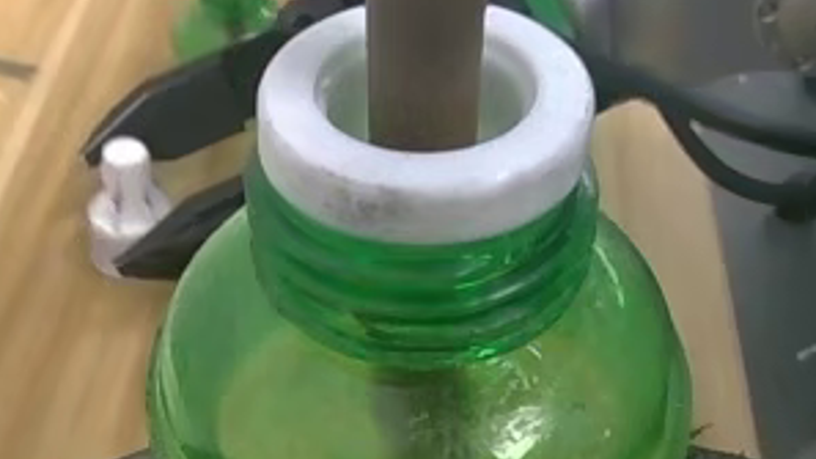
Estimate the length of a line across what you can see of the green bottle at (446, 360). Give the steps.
Actual size: about 4.1 cm
Endpoints: (155, 448), (660, 296)
Size in pixels = sqrt((660 - 155)^2 + (448 - 296)^2) = 527 px
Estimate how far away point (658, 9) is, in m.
0.291
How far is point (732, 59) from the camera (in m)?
0.307
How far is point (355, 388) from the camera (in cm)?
7.6
